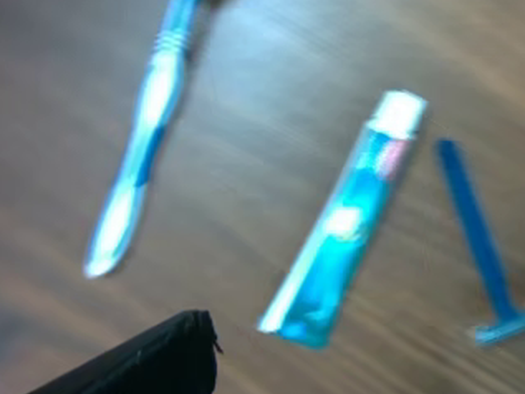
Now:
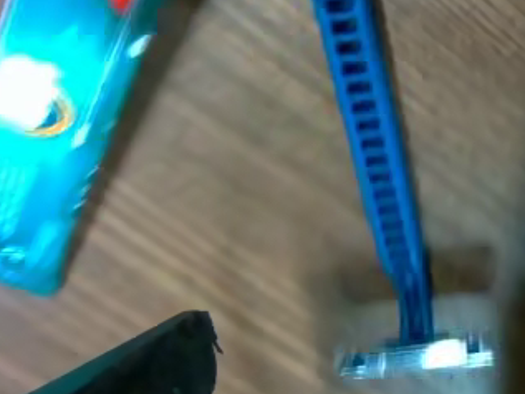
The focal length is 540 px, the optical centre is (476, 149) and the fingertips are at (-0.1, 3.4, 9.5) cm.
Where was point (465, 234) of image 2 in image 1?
[519, 265]
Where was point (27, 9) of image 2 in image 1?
[355, 185]
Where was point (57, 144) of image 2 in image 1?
[348, 245]
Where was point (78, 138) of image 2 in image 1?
[357, 242]
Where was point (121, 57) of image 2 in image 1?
[380, 203]
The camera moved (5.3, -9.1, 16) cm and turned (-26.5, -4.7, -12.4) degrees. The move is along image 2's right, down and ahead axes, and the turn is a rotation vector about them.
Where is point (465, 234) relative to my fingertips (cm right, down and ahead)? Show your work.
Same point in image 1: (519, 265)
Lens distortion: small
Without the rotation = (519, 265) rotated by (26.5, 4.7, 12.4) degrees = (566, 24)
Disparity in y = 24 − 234 = -210 px
Pixels from centre = 24 − 149 = -125 px
Depth = (focal length × move down − pixels from centre × move ahead) ÷ disparity = (540 × (-9.1) − (-125) × 16) ÷ (-210) = (-4914 − (-2000)) ÷ (-210) = -2914 ÷ (-210) = 13.9 cm
Right of the camera = (x − centre x) × depth ÷ focal length = (465 − 476) × 13.9 ÷ 540 = -0.3 cm
Down from the camera = (y − centre y) × depth ÷ focal length = (234 − 149) × 13.9 ÷ 540 = 2.2 cm
Offset = (right, down, depth) − fingertips = (-0.3, 2.2, 13.9) − (-0.1, 3.4, 9.5) = (-0.2, -1.2, 4.4) cm
Is that point where the fingertips would close? no
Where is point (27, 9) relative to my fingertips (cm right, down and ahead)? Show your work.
Same point in image 1: (355, 185)
Lens distortion: small
Without the rotation = (355, 185) rotated by (26.5, 4.7, 12.4) degrees = (416, -99)
Disparity in x = 416 − 27 = 389 px
Pixels from centre = 416 − 476 = -60 px
Depth = (focal length × move right − pixels from centre × move ahead) ÷ disparity = (540 × 5.3 − (-60) × 16) ÷ 389 = (2862 − (-960)) ÷ 389 = 3822 ÷ 389 = 9.8 cm
Right of the camera = (x − centre x) × depth ÷ focal length = (27 − 476) × 9.8 ÷ 540 = -8.1 cm
Down from the camera = (y − centre y) × depth ÷ focal length = (9 − 149) × 9.8 ÷ 540 = -2.5 cm
Offset = (right, down, depth) − fingertips = (-8.1, -2.5, 9.8) − (-0.1, 3.4, 9.5) = (-8.0, -5.9, 0.3) cm
Is that point where the fingertips would close? no
